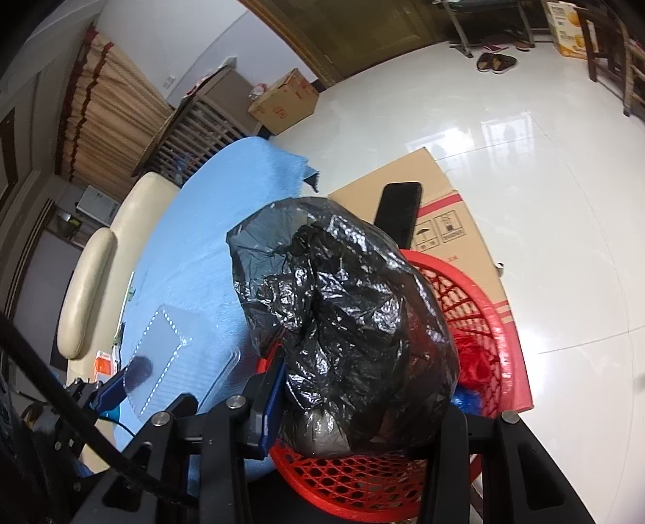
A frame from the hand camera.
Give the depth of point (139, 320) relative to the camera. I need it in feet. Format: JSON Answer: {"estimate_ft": 1.7}
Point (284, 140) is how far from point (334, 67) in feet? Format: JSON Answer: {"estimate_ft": 3.0}
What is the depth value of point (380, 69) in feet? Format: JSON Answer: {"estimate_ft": 5.8}
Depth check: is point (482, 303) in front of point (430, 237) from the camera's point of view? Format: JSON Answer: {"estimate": true}
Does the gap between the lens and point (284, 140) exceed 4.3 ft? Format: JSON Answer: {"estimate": true}
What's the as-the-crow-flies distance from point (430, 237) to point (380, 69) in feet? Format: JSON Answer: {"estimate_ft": 7.2}
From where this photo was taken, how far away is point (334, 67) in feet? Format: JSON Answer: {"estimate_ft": 6.4}
